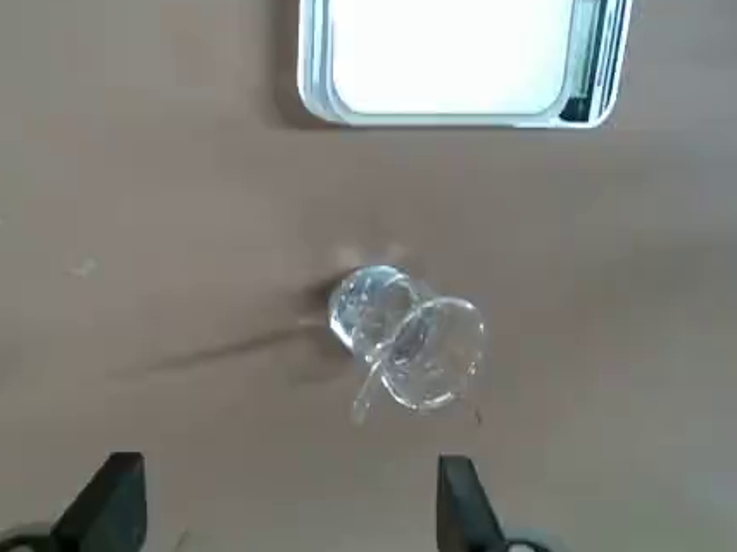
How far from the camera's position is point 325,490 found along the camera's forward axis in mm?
412

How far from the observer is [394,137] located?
0.365 metres

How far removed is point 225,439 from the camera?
14.57 inches

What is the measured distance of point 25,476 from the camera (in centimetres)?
32.4

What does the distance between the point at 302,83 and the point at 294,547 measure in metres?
0.278

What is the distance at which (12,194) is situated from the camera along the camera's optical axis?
287 mm

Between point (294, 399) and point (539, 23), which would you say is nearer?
point (539, 23)

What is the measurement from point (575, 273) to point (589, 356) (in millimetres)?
68

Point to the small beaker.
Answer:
(404, 337)

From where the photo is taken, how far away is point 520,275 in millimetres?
433

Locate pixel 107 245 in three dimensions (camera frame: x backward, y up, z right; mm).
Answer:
(-312, 14, -124)

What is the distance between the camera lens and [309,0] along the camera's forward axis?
0.296m

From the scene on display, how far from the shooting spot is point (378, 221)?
0.375m

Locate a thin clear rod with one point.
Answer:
[368, 395]

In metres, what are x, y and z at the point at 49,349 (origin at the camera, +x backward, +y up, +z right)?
(-0.313, -0.035, -0.153)

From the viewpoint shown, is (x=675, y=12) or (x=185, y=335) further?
(x=675, y=12)

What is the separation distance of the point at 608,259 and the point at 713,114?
125 mm

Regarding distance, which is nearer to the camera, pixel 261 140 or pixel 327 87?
pixel 327 87

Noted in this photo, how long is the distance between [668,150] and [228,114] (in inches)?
12.06
